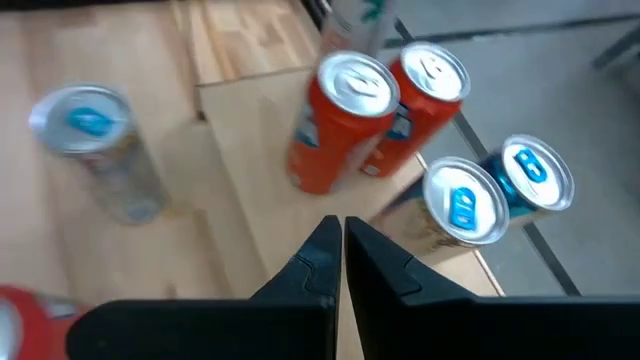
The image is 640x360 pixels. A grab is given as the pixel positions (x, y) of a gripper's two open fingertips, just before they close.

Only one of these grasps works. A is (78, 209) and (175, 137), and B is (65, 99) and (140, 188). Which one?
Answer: B

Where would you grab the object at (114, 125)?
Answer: [[40, 170], [152, 121]]

